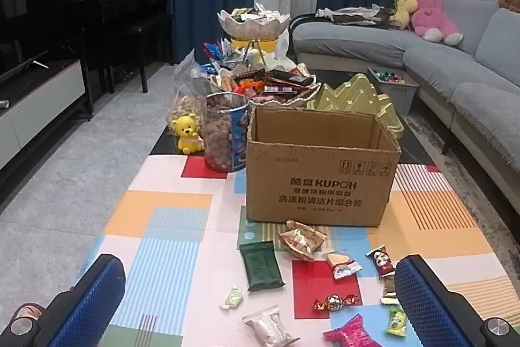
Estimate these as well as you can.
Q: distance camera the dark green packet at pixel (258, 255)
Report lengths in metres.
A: Approximately 0.485 metres.
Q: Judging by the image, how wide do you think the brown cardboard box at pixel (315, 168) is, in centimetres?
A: Approximately 22.7 centimetres.
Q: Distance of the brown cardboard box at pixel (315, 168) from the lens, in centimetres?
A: Approximately 48.5 centimetres.
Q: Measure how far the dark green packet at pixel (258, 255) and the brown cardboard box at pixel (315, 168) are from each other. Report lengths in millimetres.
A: Approximately 156 millimetres.
